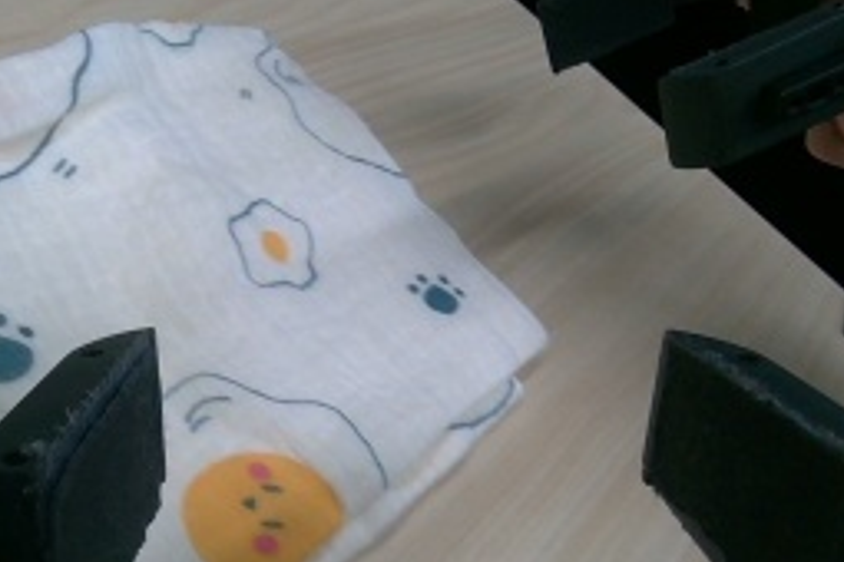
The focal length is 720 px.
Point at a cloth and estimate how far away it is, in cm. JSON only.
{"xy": [137, 186], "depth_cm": 18.1}
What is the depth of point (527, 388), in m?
0.224
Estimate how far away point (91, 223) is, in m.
0.171
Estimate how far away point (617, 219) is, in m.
0.304
